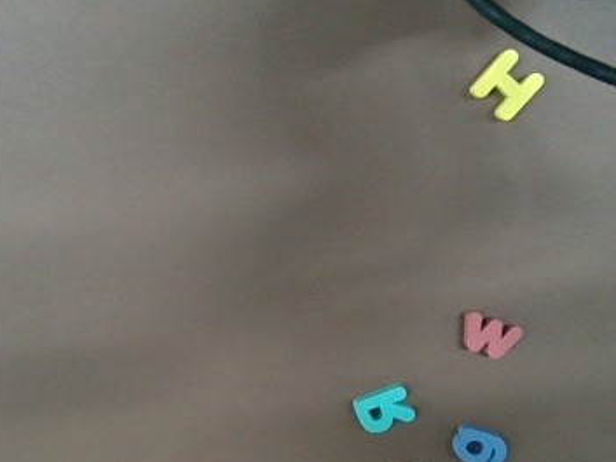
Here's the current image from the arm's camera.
> what is distance of pixel (362, 251) to the camera
423 millimeters.
> Check whether the distance from the camera to pixel (377, 384) is below 300 millimeters.
Nope.
> How far is it from pixel (4, 222) over to pixel (13, 290)?
44 millimeters.
> I'm checking: pixel (149, 81) further than 700 millimeters from the camera?
Nope.
> I'd like the distance from the camera to pixel (4, 222).
402 millimeters.
